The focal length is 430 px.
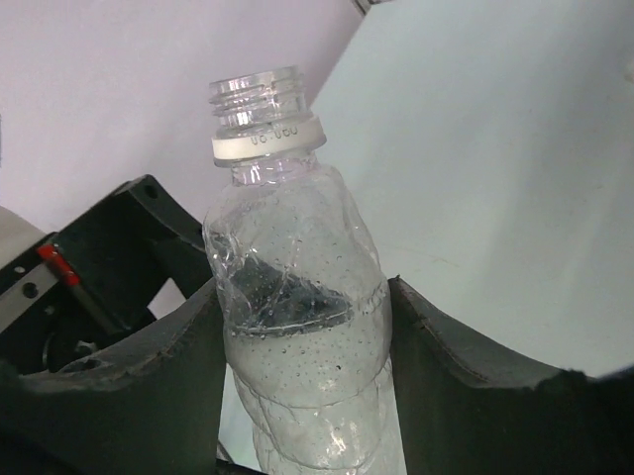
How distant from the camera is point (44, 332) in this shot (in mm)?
164

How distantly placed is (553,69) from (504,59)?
6.5 centimetres

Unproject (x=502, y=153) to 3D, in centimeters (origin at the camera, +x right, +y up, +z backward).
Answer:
(19.2, 8.7, -44.2)

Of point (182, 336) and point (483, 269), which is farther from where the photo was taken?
point (483, 269)

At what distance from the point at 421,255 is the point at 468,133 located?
154mm

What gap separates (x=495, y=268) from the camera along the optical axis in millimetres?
392

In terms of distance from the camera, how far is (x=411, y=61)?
609 millimetres

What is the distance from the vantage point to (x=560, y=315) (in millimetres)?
340

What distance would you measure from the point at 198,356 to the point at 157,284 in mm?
114

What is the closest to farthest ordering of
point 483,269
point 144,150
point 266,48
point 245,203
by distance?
point 245,203
point 483,269
point 144,150
point 266,48

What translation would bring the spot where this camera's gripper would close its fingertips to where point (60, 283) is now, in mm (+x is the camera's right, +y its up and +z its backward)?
(-103, -1, -24)

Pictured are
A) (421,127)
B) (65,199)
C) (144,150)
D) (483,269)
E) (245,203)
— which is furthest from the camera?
(144,150)

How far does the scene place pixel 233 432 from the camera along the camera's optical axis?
1.644 feet

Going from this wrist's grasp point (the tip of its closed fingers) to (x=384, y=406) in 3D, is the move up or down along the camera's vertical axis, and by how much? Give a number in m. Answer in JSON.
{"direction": "down", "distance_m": 0.034}

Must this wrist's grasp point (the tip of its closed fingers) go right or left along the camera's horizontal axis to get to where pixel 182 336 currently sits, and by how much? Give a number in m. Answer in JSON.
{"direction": "left", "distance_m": 0.027}

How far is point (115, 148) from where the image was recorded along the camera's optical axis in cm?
60.5

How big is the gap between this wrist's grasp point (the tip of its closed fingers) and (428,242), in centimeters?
32.5

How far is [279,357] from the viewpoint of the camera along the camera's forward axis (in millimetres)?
113

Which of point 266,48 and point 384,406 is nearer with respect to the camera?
point 384,406

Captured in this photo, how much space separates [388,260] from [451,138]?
162mm

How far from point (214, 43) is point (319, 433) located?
2.143 ft

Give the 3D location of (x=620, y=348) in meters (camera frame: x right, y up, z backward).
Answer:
(0.218, -0.080, -0.305)

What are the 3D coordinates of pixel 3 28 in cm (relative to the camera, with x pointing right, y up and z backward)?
(-37.2, 24.9, -49.6)

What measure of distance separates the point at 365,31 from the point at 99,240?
67.6 centimetres

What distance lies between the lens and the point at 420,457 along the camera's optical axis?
3.97 inches

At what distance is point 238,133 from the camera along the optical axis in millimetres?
111
